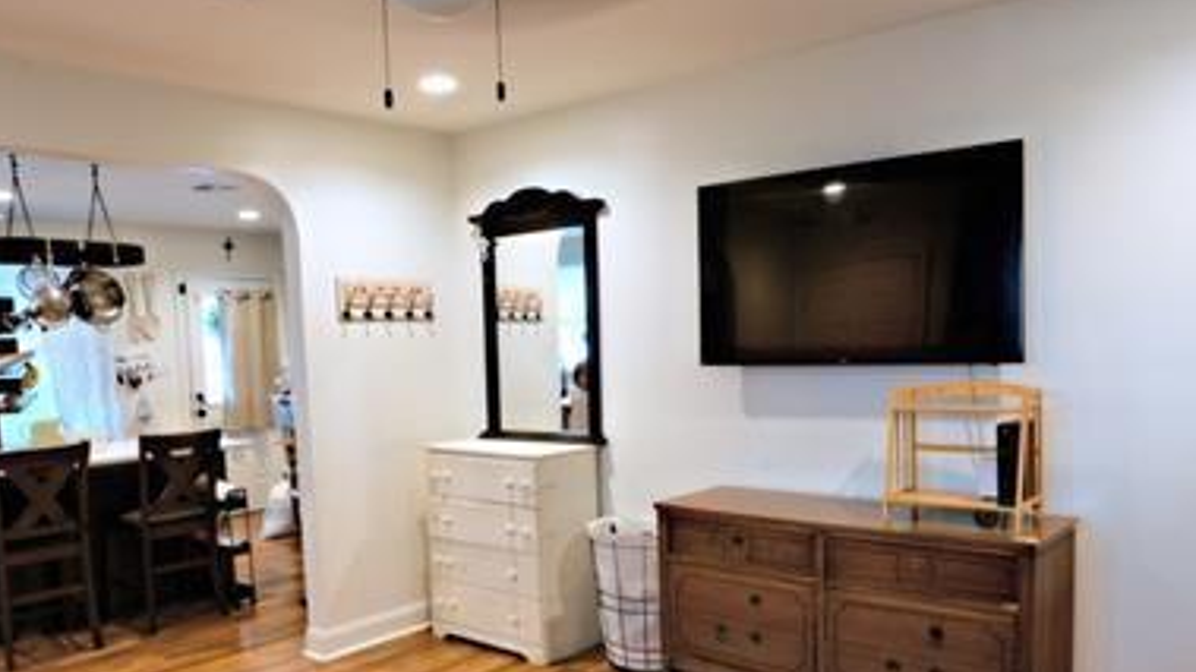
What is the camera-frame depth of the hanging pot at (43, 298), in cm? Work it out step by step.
Edges: (43, 261), (43, 328)
Real span across the line of sight ≈ 35.2 cm
Apparent span = 328 - 261 = 67 px
Focal length ≈ 890 px
Distance = focal length · real span / apparent span = 890 · 35.2 / 67 = 467.6 cm
